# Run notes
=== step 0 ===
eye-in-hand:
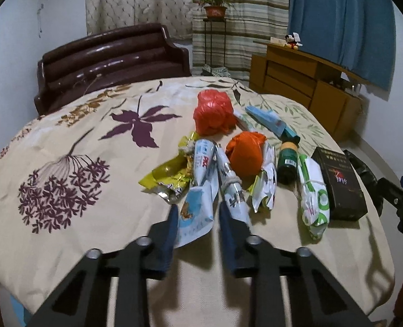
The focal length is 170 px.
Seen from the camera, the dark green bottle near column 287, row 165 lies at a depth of 152 millimeters.
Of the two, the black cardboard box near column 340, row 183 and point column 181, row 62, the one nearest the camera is the black cardboard box near column 340, row 183.
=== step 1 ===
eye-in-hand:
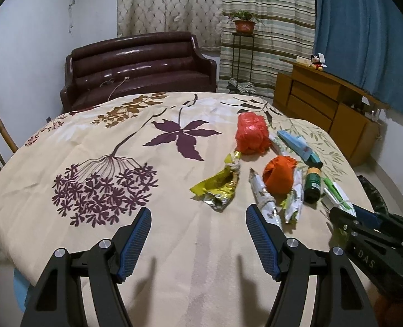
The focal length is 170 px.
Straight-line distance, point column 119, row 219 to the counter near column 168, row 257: 66 millimeters.
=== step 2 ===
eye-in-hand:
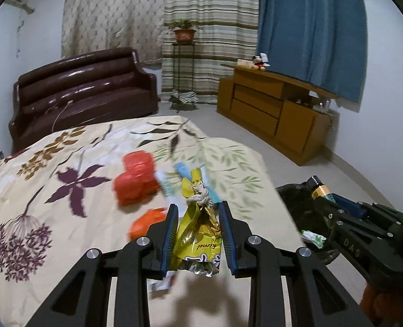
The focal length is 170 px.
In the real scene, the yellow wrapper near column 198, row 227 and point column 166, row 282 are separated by 77 millimeters, point to point.
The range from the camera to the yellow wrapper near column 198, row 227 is 111 millimeters.
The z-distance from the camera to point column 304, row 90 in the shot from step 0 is 1258 millimeters.
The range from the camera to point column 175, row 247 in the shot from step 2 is 101 millimeters.
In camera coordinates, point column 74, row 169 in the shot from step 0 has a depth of 171 millimeters.
